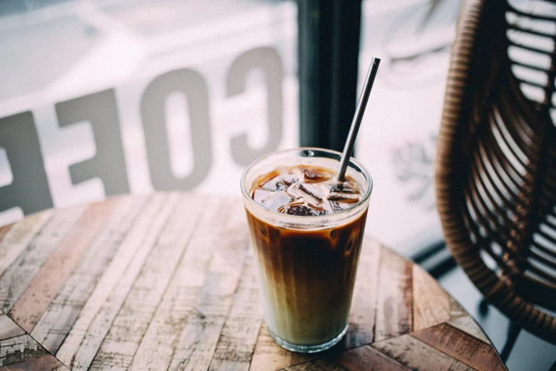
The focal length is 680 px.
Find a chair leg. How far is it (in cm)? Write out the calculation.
Position in the image: (510, 340)
Endpoints: (503, 362), (515, 325)
Apparent size = √((515 − 503)² + (362 − 325)²) = 39 px
True size ≈ 5.0 cm
Distance = focal length × true size / apparent size = 680 × 5.0 / 39 = 87.2 cm
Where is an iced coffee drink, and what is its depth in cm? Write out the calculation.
Position in the image: (305, 242)
Endpoints: (304, 148), (308, 350)
Apparent size = √((308 − 304)² + (350 − 148)²) = 202 px
True size ≈ 14.6 cm
Distance = focal length × true size / apparent size = 680 × 14.6 / 202 = 49.1 cm
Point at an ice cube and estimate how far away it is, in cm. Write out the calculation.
Position in the image: (302, 210)
Endpoints: (284, 209), (327, 213)
Apparent size = √((327 − 284)² + (213 − 209)²) = 43 px
True size ≈ 3.0 cm
Distance = focal length × true size / apparent size = 680 × 3.0 / 43 = 47.4 cm
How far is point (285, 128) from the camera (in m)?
1.060
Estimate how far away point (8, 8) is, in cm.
74.4
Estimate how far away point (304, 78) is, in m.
0.955
